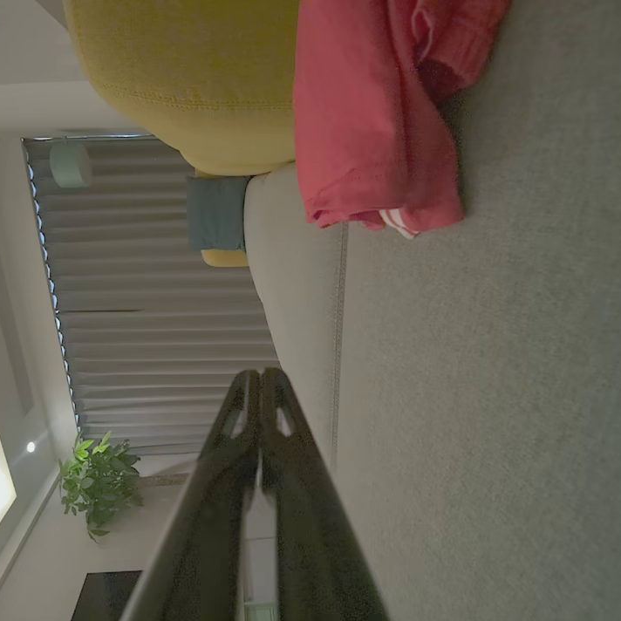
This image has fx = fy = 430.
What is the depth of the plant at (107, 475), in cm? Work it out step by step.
Real size ≈ 76.6 cm
Opposite edges: (64, 511), (133, 454)
Size in pixels = sqrt((133 - 64)^2 + (511 - 454)^2) = 89 px
Depth = focal length * real size / size in pixels = 430 * 76.6 / 89 = 370.1 cm
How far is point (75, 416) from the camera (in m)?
4.319
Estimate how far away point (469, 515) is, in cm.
20.2
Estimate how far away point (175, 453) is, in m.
4.568
